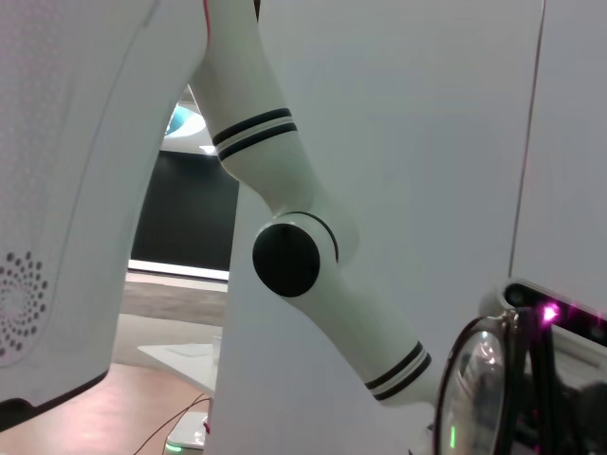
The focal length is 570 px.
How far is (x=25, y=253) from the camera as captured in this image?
0.225 meters

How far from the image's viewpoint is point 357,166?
676mm

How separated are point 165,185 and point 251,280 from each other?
235.5 cm

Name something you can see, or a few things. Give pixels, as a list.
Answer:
- glasses (483, 380)

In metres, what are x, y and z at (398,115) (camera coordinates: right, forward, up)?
(0.103, 0.669, 0.133)

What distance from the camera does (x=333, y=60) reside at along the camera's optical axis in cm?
67.9

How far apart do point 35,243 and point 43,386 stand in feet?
0.206

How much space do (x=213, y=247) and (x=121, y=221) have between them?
2.668m

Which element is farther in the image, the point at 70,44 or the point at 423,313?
the point at 423,313

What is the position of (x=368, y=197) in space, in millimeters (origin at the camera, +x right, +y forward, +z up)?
(69, 675, 37)

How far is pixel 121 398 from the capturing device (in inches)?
80.96

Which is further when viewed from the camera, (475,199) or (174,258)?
(174,258)

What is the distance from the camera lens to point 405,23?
66.7 cm

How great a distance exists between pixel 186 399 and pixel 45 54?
2.042 m

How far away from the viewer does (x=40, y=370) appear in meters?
0.242

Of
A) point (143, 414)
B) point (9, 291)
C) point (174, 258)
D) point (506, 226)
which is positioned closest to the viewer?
point (9, 291)

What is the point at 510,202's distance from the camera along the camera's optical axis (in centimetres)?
65.3

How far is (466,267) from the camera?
66.1 centimetres
